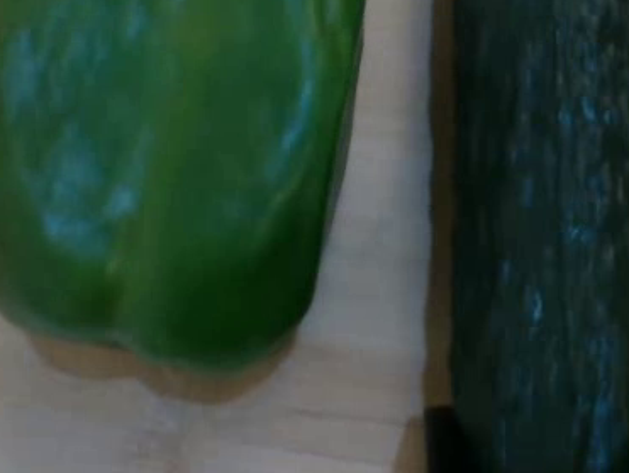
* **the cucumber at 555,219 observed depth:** 16 cm
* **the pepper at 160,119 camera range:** 16 cm
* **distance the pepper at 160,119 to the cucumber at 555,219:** 6 cm
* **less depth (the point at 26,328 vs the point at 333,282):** The point at 26,328
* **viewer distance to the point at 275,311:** 17 cm
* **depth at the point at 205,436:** 21 cm
